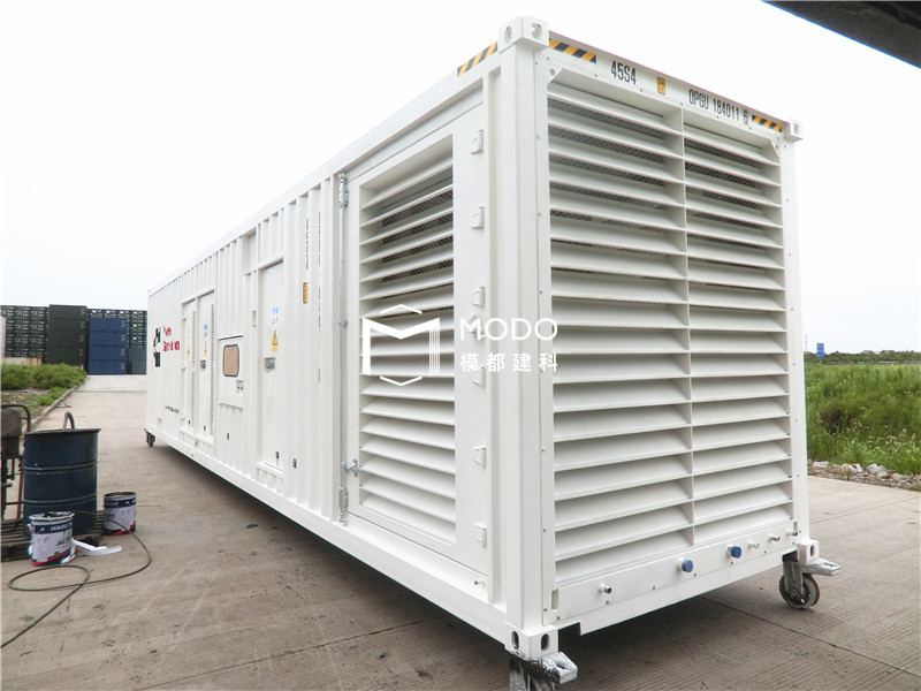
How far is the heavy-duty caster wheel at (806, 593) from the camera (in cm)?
420.4
